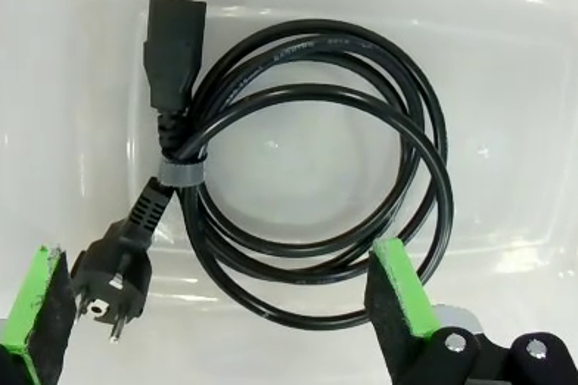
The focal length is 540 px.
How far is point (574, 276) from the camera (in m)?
0.262
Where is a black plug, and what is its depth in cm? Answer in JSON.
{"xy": [111, 276], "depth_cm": 21.5}
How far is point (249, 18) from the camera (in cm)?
23.1
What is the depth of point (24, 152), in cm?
19.7
